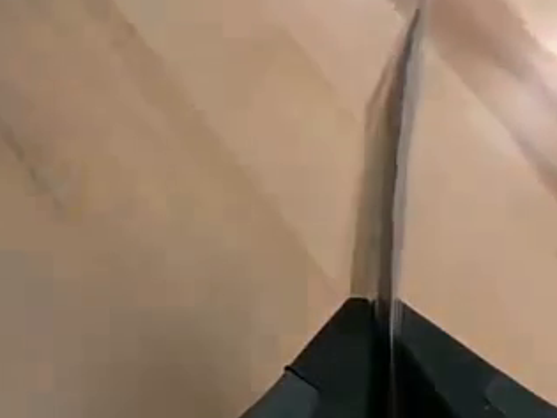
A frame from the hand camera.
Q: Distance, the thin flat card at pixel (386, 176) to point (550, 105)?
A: about 3.2 in
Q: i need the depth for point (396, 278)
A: about 7.0 in
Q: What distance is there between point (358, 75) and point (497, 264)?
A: about 3.4 in
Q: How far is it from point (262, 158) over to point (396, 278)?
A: about 2.3 in
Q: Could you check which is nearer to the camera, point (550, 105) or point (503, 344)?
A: point (503, 344)
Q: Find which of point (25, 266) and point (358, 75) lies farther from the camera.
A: point (358, 75)
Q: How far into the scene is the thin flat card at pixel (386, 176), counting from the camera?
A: about 7.6 in
